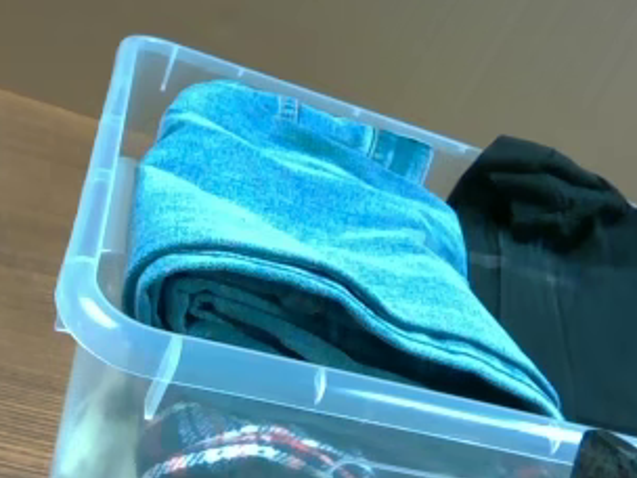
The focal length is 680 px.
I'm trying to figure out if the surface at 485,424 or the surface at 367,97 is closer to the camera. Which?
The surface at 485,424 is closer.
Camera-wise, the surface at 313,26 or the surface at 583,376, which is closer?
The surface at 583,376 is in front.
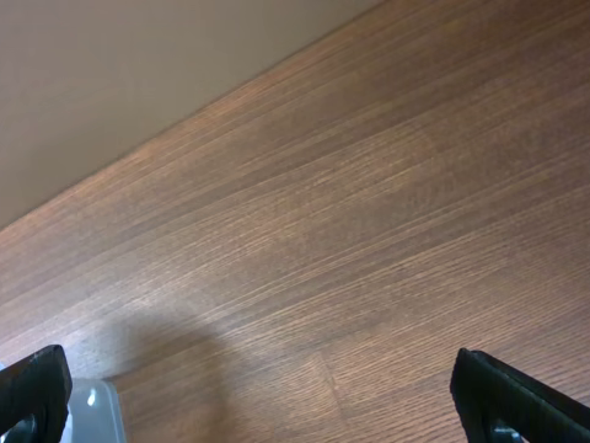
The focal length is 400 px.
I'm trying to figure out if the surface at 464,35 or the surface at 495,323 is closer to the camera. Which?
The surface at 495,323 is closer.
